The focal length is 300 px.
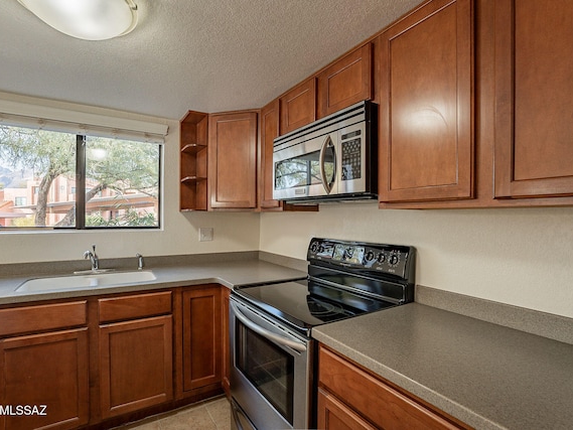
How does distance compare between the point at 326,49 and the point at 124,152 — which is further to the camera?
the point at 124,152

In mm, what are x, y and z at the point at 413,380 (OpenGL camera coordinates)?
(332, -433, -793)

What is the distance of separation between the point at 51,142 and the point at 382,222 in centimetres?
241

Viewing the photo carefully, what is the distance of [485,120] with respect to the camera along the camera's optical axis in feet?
3.16

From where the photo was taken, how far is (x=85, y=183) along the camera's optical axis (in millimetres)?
2300

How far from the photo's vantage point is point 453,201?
3.53 feet

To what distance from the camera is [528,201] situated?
880 millimetres

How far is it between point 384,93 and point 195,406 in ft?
7.38

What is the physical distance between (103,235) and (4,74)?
3.80 feet

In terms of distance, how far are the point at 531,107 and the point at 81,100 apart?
8.44 ft

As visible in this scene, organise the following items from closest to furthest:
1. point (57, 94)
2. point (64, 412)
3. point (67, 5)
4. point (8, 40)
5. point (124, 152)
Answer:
point (67, 5), point (8, 40), point (64, 412), point (57, 94), point (124, 152)

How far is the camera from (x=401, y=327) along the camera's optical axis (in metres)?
1.15

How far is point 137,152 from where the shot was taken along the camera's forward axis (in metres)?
2.51

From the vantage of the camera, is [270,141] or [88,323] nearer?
[88,323]

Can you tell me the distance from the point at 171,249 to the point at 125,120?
1.10 m

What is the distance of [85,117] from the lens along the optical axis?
2198mm

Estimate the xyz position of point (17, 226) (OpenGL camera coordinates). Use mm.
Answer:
(-1912, -78, -2094)

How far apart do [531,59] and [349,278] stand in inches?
48.7

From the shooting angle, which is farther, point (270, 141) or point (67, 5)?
point (270, 141)

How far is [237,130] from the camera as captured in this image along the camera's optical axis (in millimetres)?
2346

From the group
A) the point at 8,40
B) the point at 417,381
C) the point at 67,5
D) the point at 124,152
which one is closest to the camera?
the point at 417,381

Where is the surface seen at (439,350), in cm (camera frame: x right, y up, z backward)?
(48, -43, -96)

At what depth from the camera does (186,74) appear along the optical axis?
5.71 feet
